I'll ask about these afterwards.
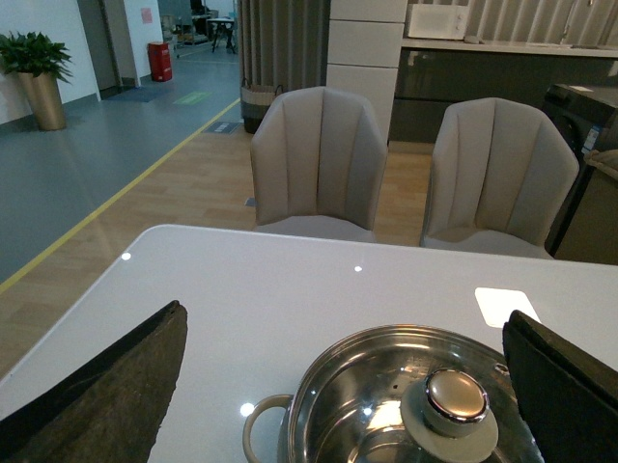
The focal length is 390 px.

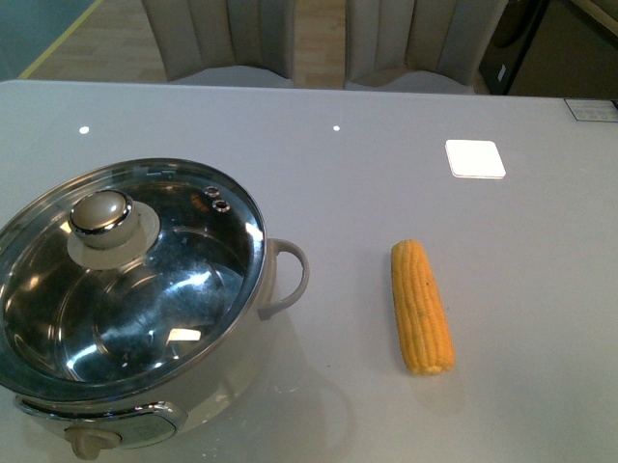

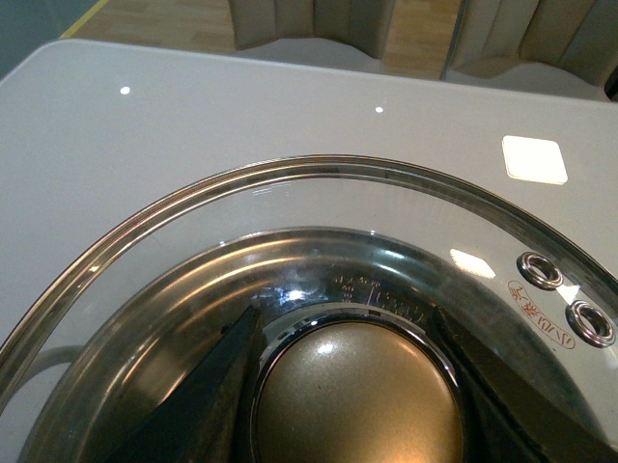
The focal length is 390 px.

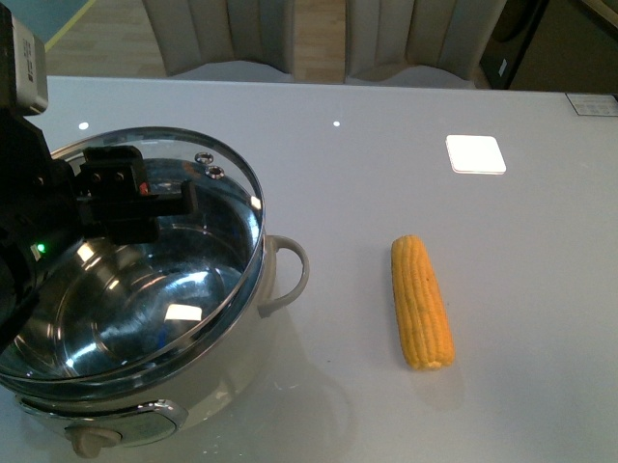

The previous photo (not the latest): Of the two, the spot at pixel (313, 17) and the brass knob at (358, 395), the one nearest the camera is the brass knob at (358, 395).
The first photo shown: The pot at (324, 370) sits 36.1 cm from the camera.
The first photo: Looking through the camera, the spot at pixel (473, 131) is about 129.6 cm away.
